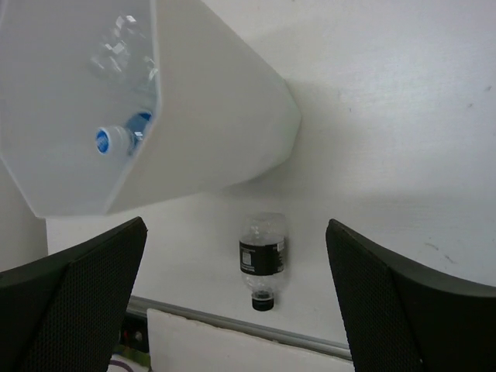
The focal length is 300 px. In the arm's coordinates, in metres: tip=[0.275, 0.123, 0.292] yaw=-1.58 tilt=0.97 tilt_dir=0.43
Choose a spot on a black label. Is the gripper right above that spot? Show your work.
Black label: pixel (259, 260)
Going straight down, the gripper lands at: (357, 196)
Gap right in the picture ≈ -0.112 m
Gap up in the picture ≈ -0.087 m
Picture right, in the arm's axes = (cos(yaw), sin(yaw)) = (cos(-1.58), sin(-1.58)) = (-0.009, -1.000)
Picture up, in the arm's axes = (-sin(yaw), cos(yaw)) = (1.000, -0.009)
Move = gap right × picture right + gap up × picture up = -0.112 × (-0.009, -1.000) + (-0.087) × (1.000, -0.009) = (-0.086, 0.113) m
Target = tip + move = (0.275, 0.123) + (-0.086, 0.113) = (0.189, 0.236) m
Distance to move = √((-0.086)² + 0.113²) = 0.142 m
Lined up (within 0.02 m)? 0.142 ≥ 0.02, so no
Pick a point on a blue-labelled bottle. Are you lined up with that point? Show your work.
Blue-labelled bottle: pixel (116, 139)
Going straight down, the gripper lands at: (357, 196)
Gap right in the picture ≈ -0.204 m
Gap up in the picture ≈ 0.061 m
Picture right, in the arm's axes = (cos(yaw), sin(yaw)) = (cos(-1.58), sin(-1.58)) = (-0.009, -1.000)
Picture up, in the arm's axes = (-sin(yaw), cos(yaw)) = (1.000, -0.009)
Move = gap right × picture right + gap up × picture up = -0.204 × (-0.009, -1.000) + 0.061 × (1.000, -0.009) = (0.063, 0.203) m
Target = tip + move = (0.275, 0.123) + (0.063, 0.203) = (0.338, 0.326) m
Distance to move = √(0.063² + 0.203²) = 0.213 m
Lined up (within 0.02 m)? 0.213 ≥ 0.02, so no
